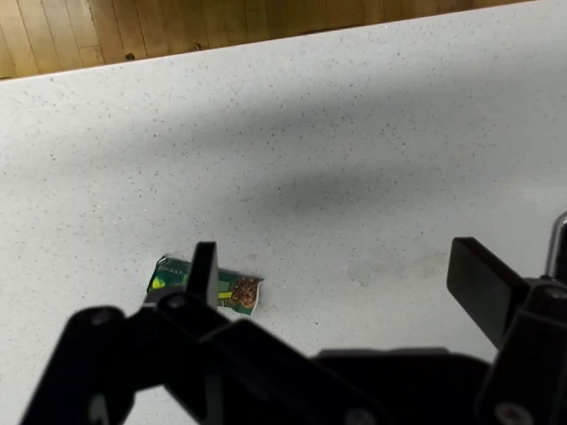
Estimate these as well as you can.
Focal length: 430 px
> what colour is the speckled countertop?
white or light grey
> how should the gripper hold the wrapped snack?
gently across its narrow width, without crushing it
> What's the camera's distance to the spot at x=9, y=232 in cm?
approx. 42.5 cm
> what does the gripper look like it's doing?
it seems to be reaching down to pick up a small snack bar from the counter.
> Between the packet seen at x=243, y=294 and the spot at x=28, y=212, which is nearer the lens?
the spot at x=28, y=212
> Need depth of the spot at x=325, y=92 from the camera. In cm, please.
approx. 45.3 cm
